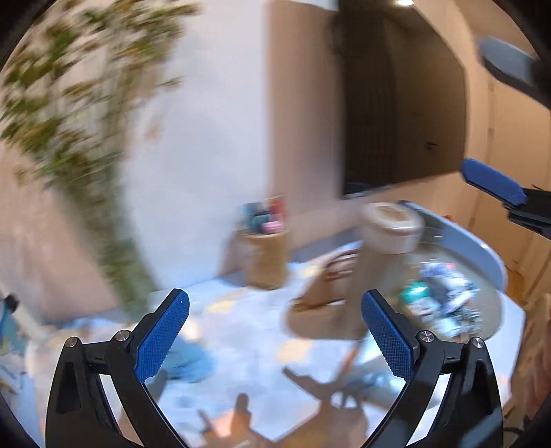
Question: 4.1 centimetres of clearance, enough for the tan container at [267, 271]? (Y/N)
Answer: N.

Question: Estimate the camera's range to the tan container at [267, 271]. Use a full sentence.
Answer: Along the camera's viewing axis, the tan container at [267, 271] is 0.367 metres out.

